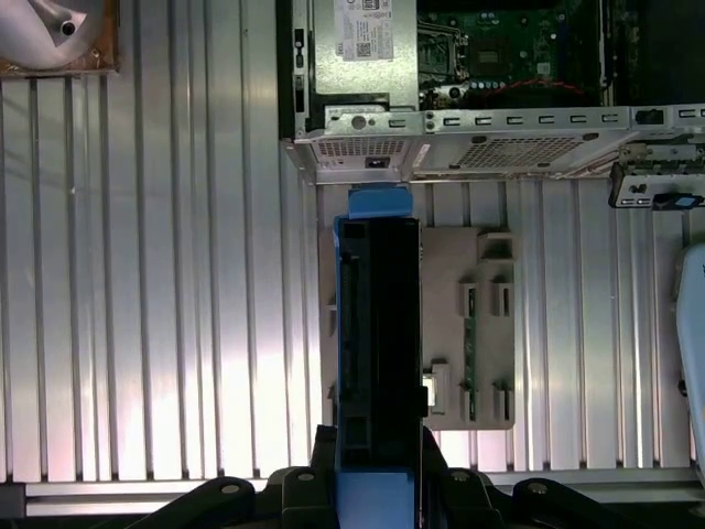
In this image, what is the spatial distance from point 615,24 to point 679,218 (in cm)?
21.6

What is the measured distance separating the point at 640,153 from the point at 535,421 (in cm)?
29.1

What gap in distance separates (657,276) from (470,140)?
0.998 ft

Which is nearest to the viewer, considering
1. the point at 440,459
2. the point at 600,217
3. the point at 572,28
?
the point at 440,459

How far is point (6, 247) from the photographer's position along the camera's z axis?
47.8cm

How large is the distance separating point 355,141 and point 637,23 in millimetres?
351

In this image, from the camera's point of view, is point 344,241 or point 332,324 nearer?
point 344,241

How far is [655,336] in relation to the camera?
47.0cm

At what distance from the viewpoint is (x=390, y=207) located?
0.124 meters

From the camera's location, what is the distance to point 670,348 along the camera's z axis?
470mm

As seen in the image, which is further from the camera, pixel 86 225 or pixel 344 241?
pixel 86 225

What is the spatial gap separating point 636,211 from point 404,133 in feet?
1.048

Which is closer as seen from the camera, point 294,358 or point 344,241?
point 344,241

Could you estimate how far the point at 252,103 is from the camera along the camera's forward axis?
0.474 metres

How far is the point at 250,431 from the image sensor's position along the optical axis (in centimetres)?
47.8

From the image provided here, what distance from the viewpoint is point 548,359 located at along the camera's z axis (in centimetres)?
47.3

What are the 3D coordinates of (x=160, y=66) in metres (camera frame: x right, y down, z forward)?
(-0.213, -0.224, 0.476)

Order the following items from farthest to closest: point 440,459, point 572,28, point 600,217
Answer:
point 600,217 → point 572,28 → point 440,459

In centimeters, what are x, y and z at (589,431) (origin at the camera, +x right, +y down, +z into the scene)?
(26.0, 17.8, 47.3)

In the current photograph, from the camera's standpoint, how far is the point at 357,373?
0.404 feet

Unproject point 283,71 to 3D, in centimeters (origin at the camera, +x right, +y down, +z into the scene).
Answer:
(-4.9, -14.1, 30.8)

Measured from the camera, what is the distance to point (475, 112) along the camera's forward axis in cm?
30.1

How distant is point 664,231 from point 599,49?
0.213 metres
